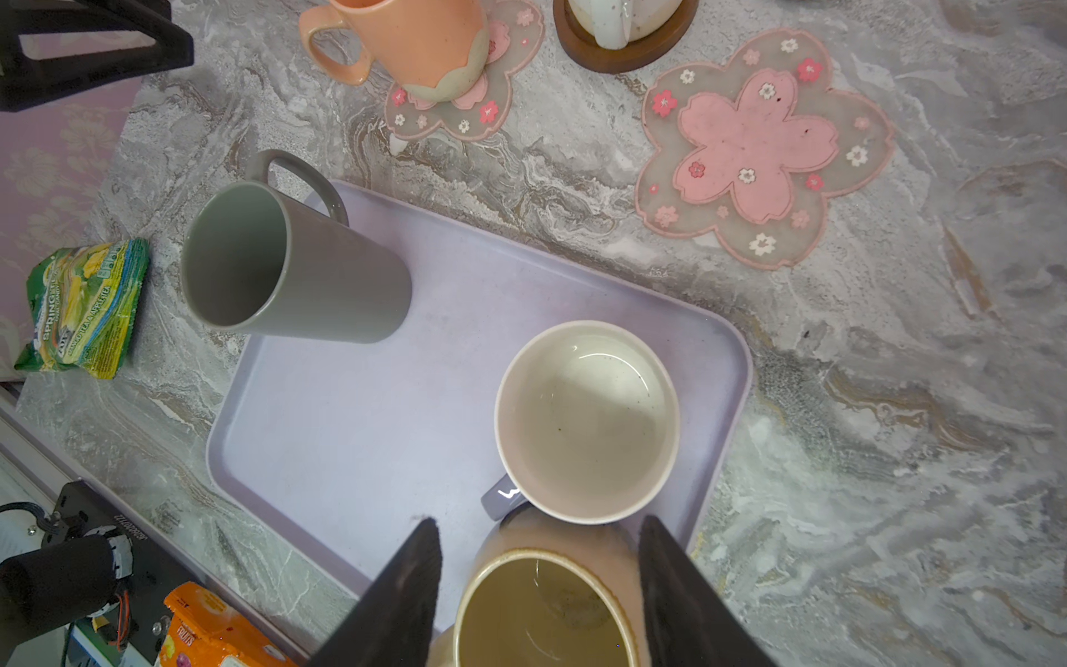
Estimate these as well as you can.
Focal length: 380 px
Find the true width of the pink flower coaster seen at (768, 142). About 14.4 cm
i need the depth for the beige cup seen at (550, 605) About 23.9 cm
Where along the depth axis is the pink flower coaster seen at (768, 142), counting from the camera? About 24.9 cm
